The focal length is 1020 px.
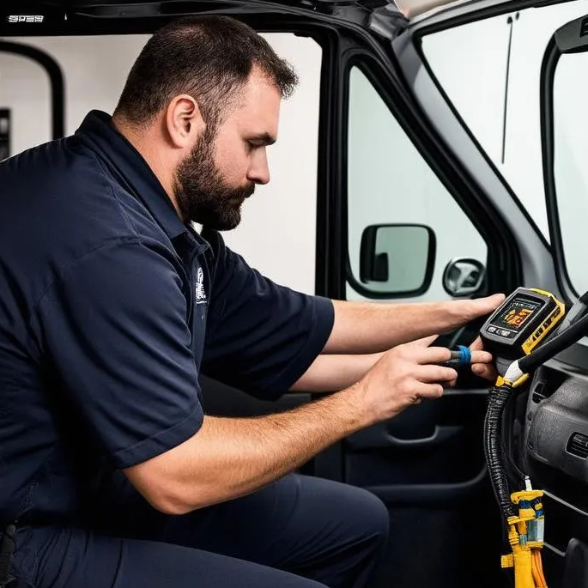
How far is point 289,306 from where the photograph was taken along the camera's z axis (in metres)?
2.18

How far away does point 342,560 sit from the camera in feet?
7.24

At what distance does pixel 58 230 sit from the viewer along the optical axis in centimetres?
155

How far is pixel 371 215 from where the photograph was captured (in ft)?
7.82

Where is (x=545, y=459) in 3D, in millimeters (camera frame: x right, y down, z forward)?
(425, 279, 1744)

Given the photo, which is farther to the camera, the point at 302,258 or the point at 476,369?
the point at 302,258

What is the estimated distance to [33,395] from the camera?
1588 mm

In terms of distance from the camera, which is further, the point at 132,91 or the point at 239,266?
the point at 239,266

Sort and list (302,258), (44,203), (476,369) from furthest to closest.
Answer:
(302,258) > (476,369) > (44,203)

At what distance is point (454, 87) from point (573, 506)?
1051 mm

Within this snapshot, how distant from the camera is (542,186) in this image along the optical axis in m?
2.27

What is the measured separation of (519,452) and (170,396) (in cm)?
69

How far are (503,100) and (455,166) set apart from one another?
0.81 feet

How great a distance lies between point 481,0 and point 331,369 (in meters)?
0.83

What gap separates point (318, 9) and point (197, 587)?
1.14 m

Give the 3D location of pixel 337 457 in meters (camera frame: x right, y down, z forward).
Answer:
(0.10, 0.37, 2.35)

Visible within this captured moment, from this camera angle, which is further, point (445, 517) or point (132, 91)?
point (445, 517)

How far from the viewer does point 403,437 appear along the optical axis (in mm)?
2342

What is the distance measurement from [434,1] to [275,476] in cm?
693

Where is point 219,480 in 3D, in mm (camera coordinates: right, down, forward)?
(-116, 288, 1600)

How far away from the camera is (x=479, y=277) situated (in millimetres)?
2394

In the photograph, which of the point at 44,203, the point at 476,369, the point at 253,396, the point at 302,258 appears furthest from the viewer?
the point at 302,258

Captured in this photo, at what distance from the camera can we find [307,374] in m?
2.23
